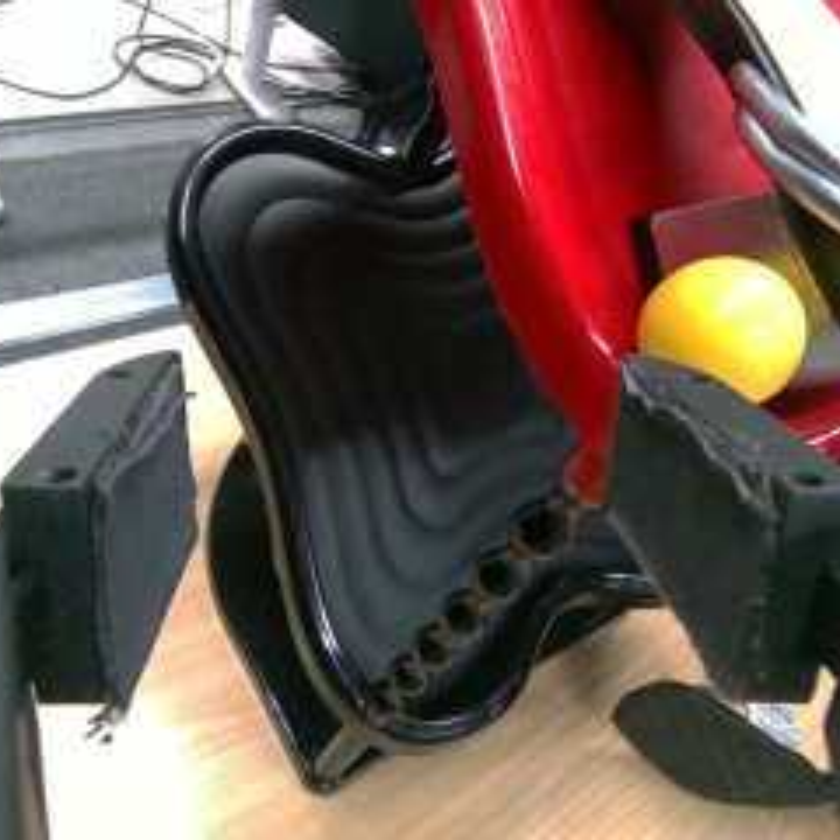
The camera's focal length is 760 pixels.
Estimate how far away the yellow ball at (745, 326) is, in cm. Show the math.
True size ~ 3.0 cm
Opposite edges: (656, 287), (803, 352)
Size in the image = sqrt((803 - 656)**2 + (352 - 287)**2) = 161 px
Distance = focal length * true size / size in the image = 760 * 3.0 / 161 = 14.2 cm
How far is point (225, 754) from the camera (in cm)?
39.8
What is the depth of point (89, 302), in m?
1.413
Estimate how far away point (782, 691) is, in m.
0.081
